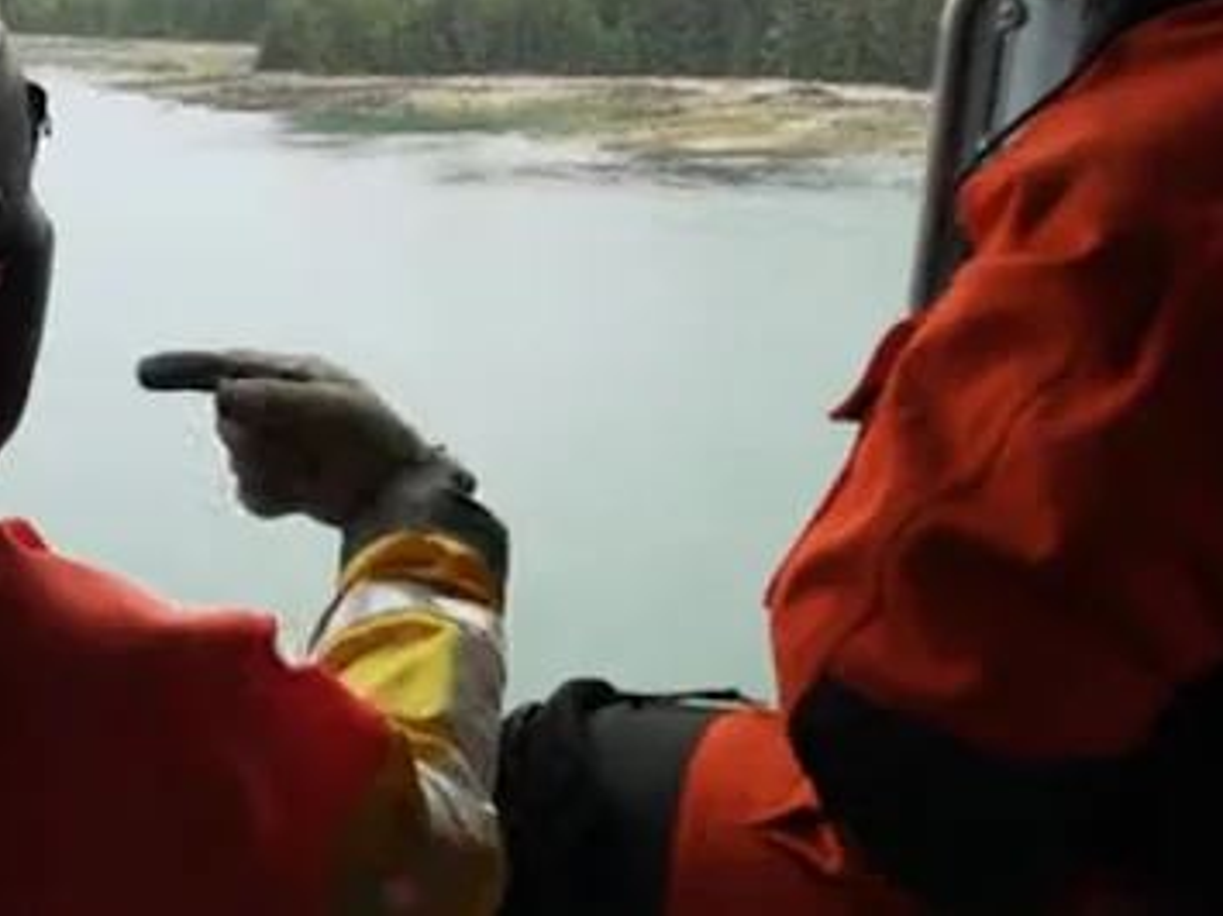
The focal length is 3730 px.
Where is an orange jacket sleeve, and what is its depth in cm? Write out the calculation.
Location: (1045, 532)
Opposite edges: (887, 869), (1190, 229)
Span in the image = √((1190 − 887)² + (869 − 229)²) = 708 px
Physical span ≈ 28.3 cm
Distance from the camera = focal length × physical span / span in the image = 3730 × 28.3 / 708 = 149.1 cm
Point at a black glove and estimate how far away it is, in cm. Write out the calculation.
Location: (304, 435)
Opposite edges: (139, 363), (470, 490)
Span in the image = √((470 − 139)² + (490 − 363)²) = 355 px
Physical span ≈ 17.7 cm
Distance from the camera = focal length × physical span / span in the image = 3730 × 17.7 / 355 = 186.0 cm
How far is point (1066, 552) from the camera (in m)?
1.469
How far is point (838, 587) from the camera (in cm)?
154.1
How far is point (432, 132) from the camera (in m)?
2.745
